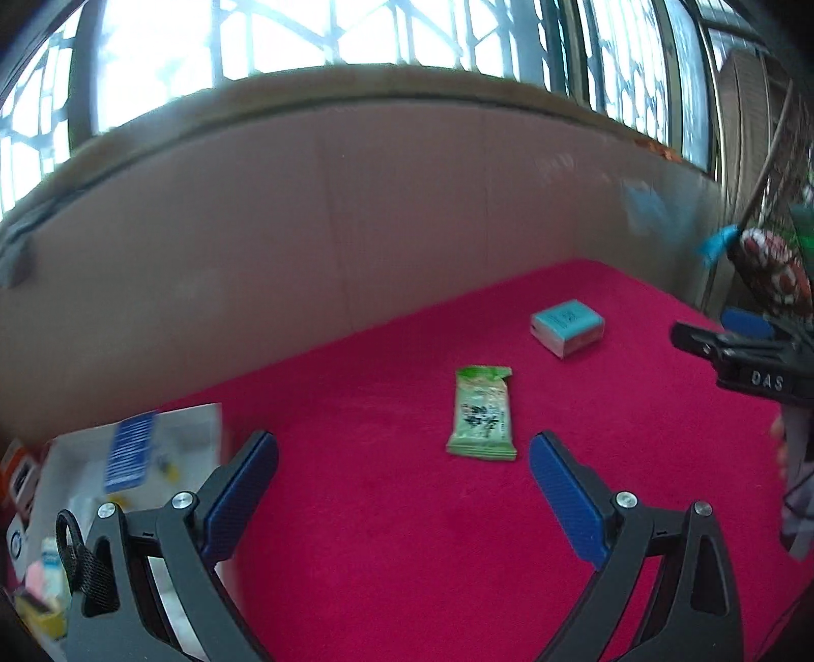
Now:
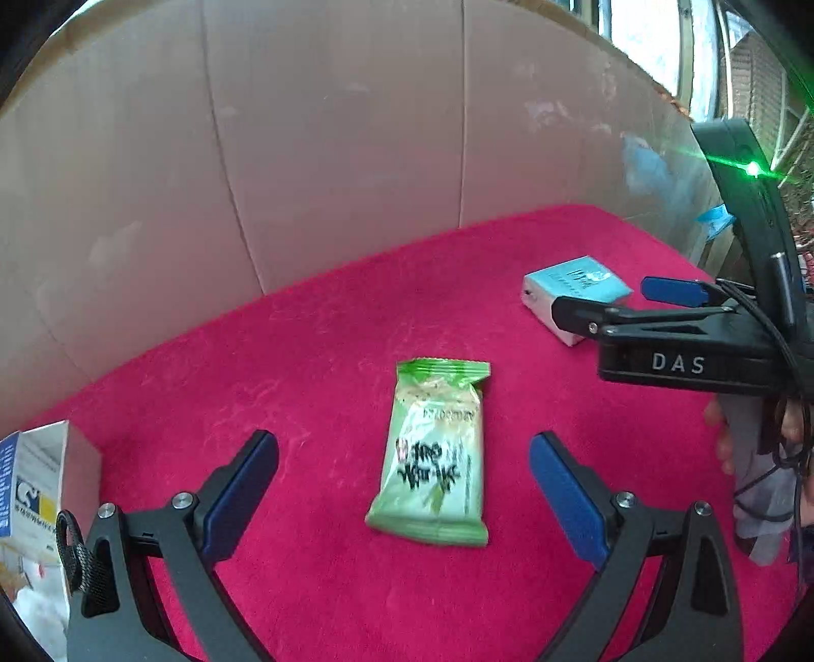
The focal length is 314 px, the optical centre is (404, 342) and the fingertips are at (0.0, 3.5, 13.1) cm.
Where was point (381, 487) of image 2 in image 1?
[454, 430]
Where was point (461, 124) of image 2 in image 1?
[488, 207]
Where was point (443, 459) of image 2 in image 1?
[488, 413]
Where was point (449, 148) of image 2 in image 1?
[480, 226]
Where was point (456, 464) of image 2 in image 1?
[495, 415]
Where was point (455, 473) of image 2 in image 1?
[495, 420]
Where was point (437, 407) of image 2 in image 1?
[482, 391]
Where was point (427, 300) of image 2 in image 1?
[470, 334]
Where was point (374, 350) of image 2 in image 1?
[440, 364]
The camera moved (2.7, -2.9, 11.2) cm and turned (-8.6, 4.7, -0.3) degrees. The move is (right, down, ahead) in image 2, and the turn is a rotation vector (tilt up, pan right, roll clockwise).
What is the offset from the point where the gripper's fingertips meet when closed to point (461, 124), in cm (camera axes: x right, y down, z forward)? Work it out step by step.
Same point in image 1: (488, 207)
Lens distortion: too large to triangulate
Estimated depth ~ 23.2 cm
Right of the camera ~ 5.2 cm
Down from the camera ~ -19.9 cm
From the fingertips = (right, down, depth) - fingertips = (5.2, -19.9, 23.2) - (0.0, 3.5, 13.1) = (5.2, -23.4, 10.1) cm
Would closing now pinch that exact spot? no
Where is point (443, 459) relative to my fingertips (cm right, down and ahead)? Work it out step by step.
Same point in image 1: (488, 413)
Lens distortion: small
Without the rotation = (488, 413) rotated by (8.6, -4.7, 0.3) degrees = (459, 364)
Shift in y = 364 - 459 = -95 px
Pixels from centre = 364 - 342 = 22 px
Depth = (focal length * move down - pixels from centre * move ahead) / shift = (314 * (-2.9) - 22 * 11.2) / (-95) = (-910.6 - 246.4) / (-95) = -1157 / (-95) = 12.2 cm
Right of the camera ~ 1.6 cm
Down from the camera ~ 4.8 cm
From the fingertips = (right, down, depth) - fingertips = (1.6, 4.8, 12.2) - (0.0, 3.5, 13.1) = (1.6, 1.3, -0.9) cm
Would closing now pinch that exact spot? maybe
